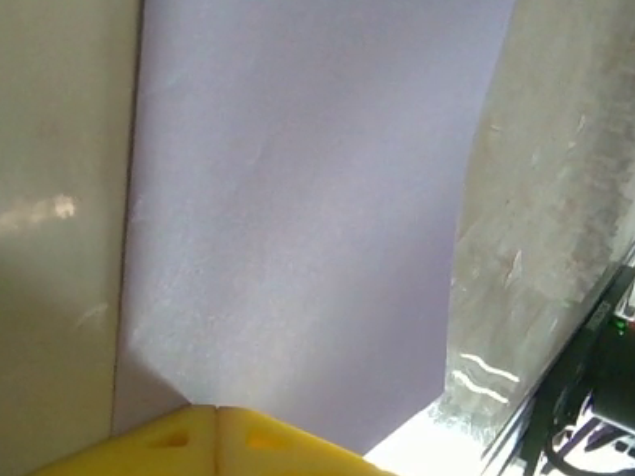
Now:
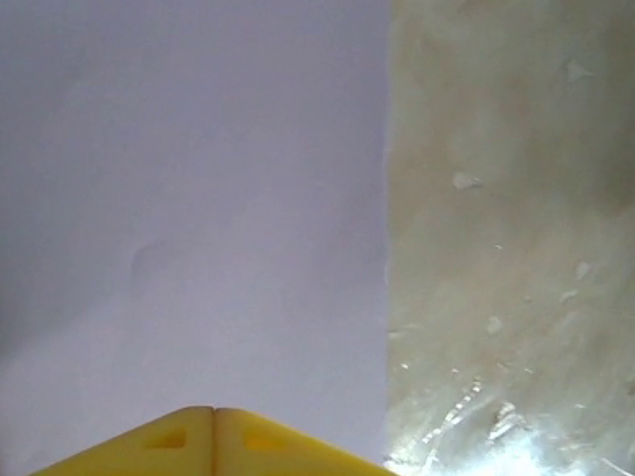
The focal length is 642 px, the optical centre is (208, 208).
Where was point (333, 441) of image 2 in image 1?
[433, 249]
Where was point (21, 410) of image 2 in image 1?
[238, 92]
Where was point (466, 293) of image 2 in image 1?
[532, 109]
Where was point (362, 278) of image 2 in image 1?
[492, 52]
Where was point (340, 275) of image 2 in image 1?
[483, 38]
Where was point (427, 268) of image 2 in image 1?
[523, 65]
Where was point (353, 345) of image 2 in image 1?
[469, 133]
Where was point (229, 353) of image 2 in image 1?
[402, 97]
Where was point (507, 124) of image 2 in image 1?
out of view
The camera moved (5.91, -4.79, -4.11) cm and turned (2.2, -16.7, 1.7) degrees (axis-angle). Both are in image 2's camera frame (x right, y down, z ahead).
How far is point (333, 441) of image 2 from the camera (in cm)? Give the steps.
Match in image 1: (433, 249)
Lens distortion: small
With the camera's turn undone = (433, 249) rotated by (-2.2, 16.7, -1.7) degrees = (678, 272)
Shift in x = 678 - 333 = 345 px
Pixels from centre = 678 - 208 = 470 px
Depth = (focal length · move right - pixels from centre · move ahead) / shift = (642 · 5.91 - 470 · (-4.11)) / 345 = (3794.22 - (-1931.7)) / 345 = 5725.92 / 345 = 16.6 cm
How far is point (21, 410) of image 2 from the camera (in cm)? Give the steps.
Match in image 1: (238, 92)
Lens distortion: small
With the camera's turn undone = (238, 92) rotated by (-2.2, 16.7, -1.7) degrees = (430, 108)
Shift in x = 430 - 21 = 409 px
Pixels from centre = 430 - 208 = 222 px
Depth = (focal length · move right - pixels from centre · move ahead) / shift = (642 · 5.91 - 222 · (-4.11)) / 409 = (3794.22 - (-912.42)) / 409 = 4706.64 / 409 = 11.5 cm
